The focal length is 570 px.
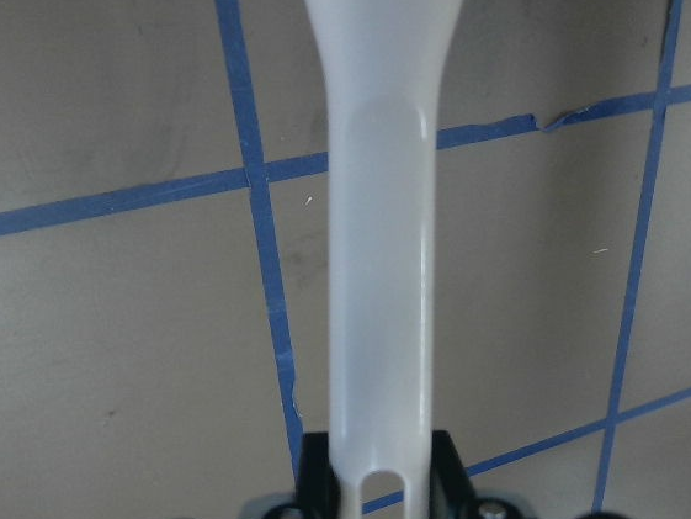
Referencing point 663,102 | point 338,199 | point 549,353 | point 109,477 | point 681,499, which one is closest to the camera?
point 338,199

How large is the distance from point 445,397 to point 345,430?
248 mm

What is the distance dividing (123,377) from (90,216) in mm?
87

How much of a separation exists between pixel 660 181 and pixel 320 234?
0.221 m

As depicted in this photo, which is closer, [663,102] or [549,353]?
[663,102]

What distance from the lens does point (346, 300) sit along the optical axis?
129mm

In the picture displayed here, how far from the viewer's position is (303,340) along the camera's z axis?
12.38 inches

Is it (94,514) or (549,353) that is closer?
(94,514)

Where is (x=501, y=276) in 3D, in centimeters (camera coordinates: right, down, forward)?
(9.4, 1.0, 34.4)

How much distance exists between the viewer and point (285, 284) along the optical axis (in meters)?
0.297

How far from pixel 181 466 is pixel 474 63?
0.880 feet

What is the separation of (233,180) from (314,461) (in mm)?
160

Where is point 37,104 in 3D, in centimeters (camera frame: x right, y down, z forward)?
(-12.4, -6.3, 22.7)

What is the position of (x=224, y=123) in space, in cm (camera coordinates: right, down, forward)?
(-5.4, -6.1, 25.5)

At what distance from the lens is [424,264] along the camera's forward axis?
12.8cm

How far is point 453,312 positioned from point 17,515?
264 millimetres

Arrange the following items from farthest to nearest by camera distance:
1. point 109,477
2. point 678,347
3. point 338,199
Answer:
1. point 678,347
2. point 109,477
3. point 338,199

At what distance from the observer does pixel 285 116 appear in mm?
262

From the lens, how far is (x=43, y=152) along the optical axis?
235 mm

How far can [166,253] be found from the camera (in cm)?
26.9

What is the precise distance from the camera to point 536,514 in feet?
1.479

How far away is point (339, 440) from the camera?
134mm
